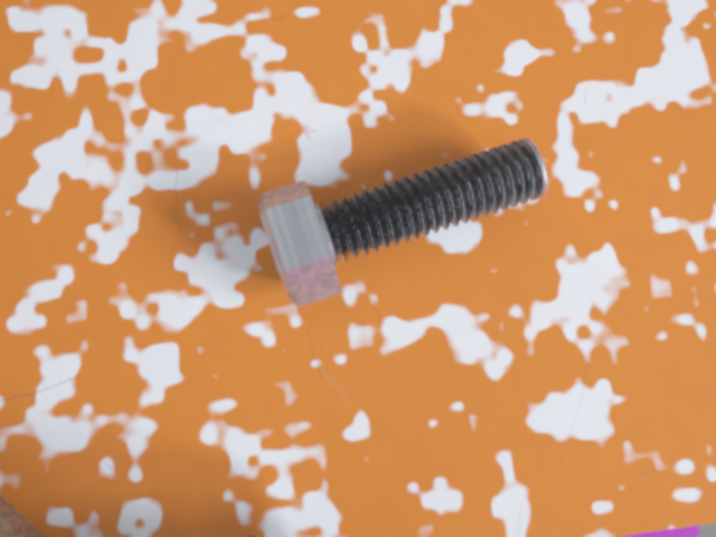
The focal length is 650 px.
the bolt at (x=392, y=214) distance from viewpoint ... 9.4 centimeters
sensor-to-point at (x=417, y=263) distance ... 10.4 centimeters
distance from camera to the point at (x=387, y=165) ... 10.7 centimeters
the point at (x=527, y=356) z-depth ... 10.3 centimeters
